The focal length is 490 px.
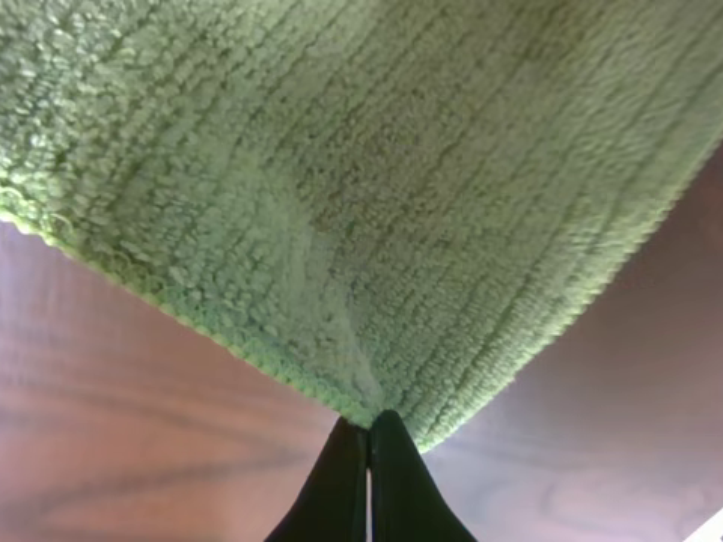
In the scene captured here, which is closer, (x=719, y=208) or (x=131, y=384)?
(x=131, y=384)

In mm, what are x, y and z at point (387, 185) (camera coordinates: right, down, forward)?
(8, -26, 147)

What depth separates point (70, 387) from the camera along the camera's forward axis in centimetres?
15.0

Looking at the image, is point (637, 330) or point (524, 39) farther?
point (637, 330)

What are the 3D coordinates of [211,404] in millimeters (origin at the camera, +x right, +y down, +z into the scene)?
(-54, 48, 176)

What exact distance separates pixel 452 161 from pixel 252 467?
147 mm

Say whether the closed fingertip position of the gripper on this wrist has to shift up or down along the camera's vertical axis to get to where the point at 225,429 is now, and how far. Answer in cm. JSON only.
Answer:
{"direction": "down", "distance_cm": 2.6}

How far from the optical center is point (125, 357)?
0.152 meters

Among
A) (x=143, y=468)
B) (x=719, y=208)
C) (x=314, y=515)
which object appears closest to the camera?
(x=314, y=515)

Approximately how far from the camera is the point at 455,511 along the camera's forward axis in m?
0.300

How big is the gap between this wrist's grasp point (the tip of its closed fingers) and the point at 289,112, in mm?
86

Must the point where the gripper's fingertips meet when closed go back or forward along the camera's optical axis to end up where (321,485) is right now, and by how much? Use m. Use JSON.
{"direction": "back", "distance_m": 0.030}

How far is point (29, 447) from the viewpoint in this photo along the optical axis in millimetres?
156

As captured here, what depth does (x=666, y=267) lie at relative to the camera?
24.6 cm

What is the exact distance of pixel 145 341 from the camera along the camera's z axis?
0.498ft

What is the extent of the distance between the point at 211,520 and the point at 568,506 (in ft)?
0.936

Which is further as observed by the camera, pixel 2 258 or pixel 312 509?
pixel 2 258

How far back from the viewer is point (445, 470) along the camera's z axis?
0.877 ft

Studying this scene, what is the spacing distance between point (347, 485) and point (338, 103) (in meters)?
0.101

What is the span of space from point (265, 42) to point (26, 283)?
8.9 centimetres

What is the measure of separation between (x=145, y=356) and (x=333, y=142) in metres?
0.089

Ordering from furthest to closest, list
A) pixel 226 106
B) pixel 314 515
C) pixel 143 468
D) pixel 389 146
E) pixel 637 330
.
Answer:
pixel 637 330 > pixel 143 468 > pixel 389 146 > pixel 226 106 > pixel 314 515

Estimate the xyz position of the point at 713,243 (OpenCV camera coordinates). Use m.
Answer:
(0.182, -0.015, 0.251)

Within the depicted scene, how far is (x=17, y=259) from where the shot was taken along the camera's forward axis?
0.124m

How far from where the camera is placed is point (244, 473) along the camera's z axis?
0.669 ft

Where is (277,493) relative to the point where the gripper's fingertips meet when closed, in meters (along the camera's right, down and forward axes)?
(-0.037, 0.066, 0.125)

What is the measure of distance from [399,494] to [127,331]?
114 millimetres
